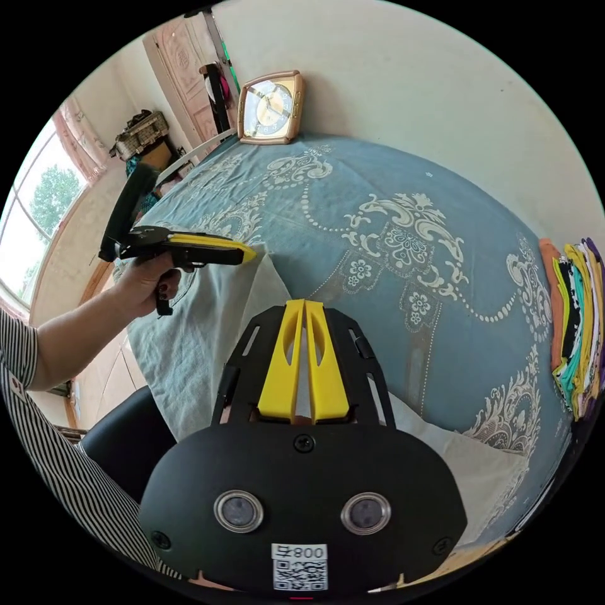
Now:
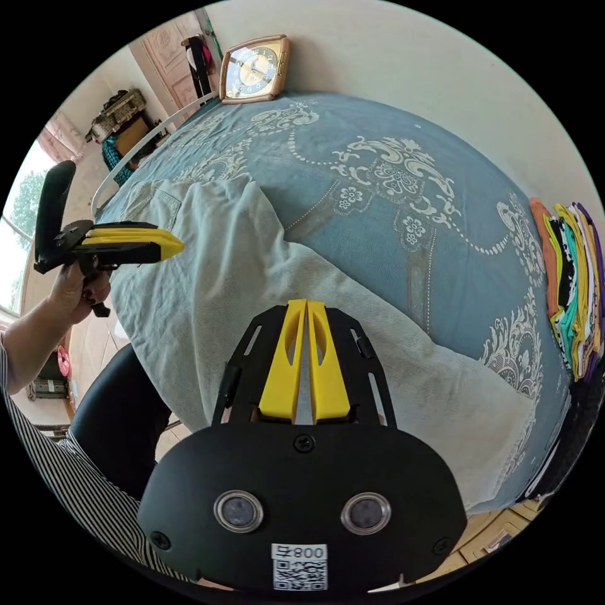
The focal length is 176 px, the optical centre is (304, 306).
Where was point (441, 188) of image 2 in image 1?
[450, 252]
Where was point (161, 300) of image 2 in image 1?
[180, 358]
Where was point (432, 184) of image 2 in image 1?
[441, 249]
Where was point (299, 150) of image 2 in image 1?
[311, 211]
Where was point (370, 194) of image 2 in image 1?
[379, 268]
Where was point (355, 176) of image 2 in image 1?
[365, 245]
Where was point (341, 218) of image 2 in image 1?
[349, 298]
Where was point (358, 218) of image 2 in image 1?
[365, 298]
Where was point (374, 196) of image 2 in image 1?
[383, 271]
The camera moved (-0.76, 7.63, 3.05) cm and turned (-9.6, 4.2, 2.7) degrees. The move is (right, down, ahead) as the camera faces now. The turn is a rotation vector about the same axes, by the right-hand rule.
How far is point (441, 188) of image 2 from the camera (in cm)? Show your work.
Same point in image 1: (450, 252)
Lens distortion: too large to triangulate
Estimated depth ~ 26.6 cm
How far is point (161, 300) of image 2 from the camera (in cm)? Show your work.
Same point in image 1: (180, 358)
Lens distortion: too large to triangulate
Estimated depth ~ 24.5 cm
